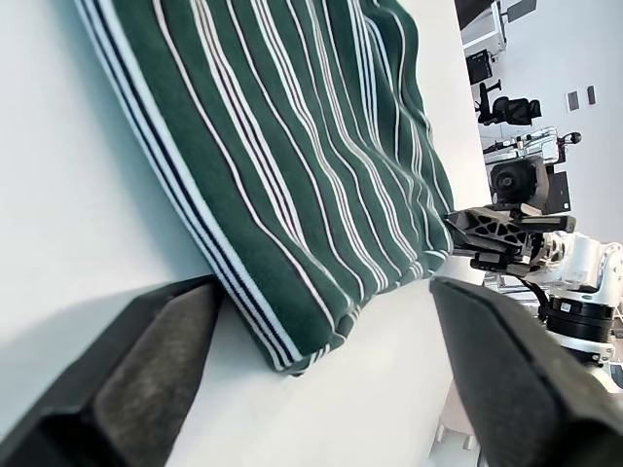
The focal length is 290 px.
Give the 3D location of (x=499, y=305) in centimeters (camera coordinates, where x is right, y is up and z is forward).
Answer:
(4.2, -1.2, 6.8)

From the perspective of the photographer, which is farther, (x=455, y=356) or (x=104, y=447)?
(x=455, y=356)

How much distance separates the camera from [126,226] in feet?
0.258

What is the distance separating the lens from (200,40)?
9.0 centimetres

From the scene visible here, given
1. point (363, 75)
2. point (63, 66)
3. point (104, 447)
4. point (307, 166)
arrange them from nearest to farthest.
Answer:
point (104, 447) → point (63, 66) → point (307, 166) → point (363, 75)

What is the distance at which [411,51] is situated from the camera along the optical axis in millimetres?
243

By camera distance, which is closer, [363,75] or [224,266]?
[224,266]

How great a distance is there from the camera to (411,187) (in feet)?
0.756

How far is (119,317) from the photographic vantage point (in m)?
0.061

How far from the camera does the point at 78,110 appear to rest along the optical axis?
0.238ft

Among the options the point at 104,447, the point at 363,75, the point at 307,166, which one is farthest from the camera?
the point at 363,75

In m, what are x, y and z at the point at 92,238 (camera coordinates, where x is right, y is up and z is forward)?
(-0.056, 0.004, 0.074)

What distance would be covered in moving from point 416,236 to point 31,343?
20.9 cm

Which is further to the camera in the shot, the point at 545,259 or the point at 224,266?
the point at 545,259

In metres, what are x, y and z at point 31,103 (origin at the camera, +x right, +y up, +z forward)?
(-0.065, 0.034, 0.066)

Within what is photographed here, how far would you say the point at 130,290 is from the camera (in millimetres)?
79

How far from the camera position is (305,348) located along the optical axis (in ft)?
0.320

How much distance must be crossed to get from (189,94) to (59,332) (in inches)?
2.73

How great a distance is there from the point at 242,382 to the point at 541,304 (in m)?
0.336

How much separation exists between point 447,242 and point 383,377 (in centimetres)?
13.2

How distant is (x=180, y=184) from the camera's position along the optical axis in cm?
8.3

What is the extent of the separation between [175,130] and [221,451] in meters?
0.098

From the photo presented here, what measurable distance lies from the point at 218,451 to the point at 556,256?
0.306 m
